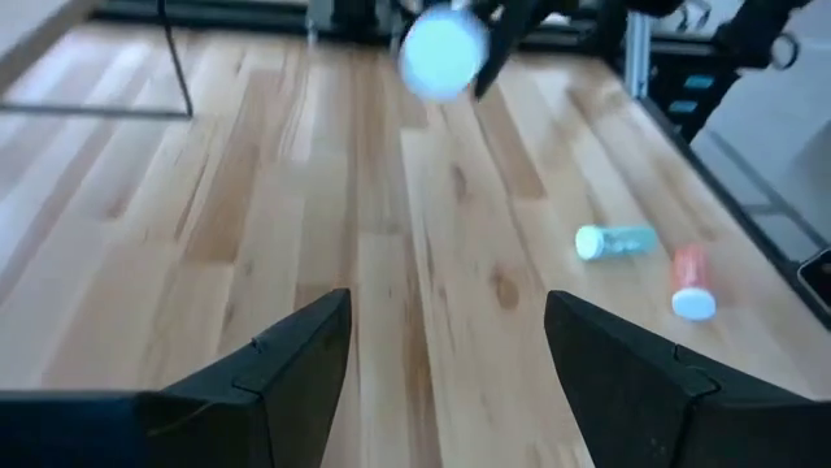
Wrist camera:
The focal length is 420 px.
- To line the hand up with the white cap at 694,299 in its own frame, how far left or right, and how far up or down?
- 190 millimeters to the right, 91 millimeters down
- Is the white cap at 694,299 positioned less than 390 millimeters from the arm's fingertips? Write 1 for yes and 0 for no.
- 1
